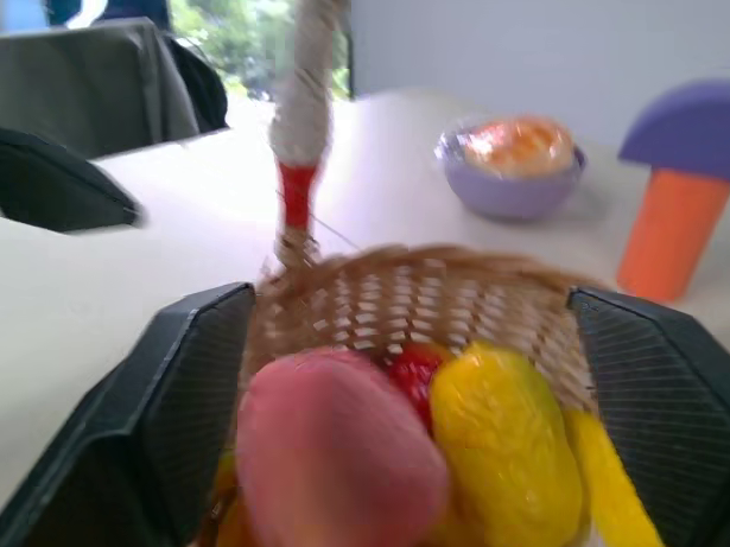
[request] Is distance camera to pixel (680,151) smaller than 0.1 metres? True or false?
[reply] false
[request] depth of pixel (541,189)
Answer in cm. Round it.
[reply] around 42 centimetres
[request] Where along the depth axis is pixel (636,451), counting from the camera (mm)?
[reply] around 76 millimetres
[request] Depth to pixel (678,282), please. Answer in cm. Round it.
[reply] around 34 centimetres
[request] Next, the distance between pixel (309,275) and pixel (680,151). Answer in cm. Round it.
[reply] around 25 centimetres
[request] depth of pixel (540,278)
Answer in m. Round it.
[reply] around 0.22 metres
